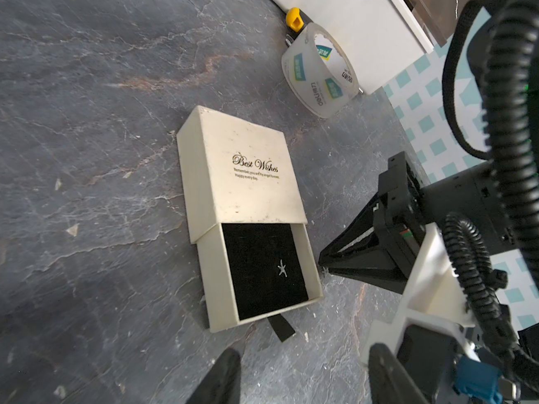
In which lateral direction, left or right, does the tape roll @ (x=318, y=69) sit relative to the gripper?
right

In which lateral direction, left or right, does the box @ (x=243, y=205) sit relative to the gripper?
left

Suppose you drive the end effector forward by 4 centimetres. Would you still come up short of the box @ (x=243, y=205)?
yes

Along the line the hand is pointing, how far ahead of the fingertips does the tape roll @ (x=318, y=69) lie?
~12.0 inches

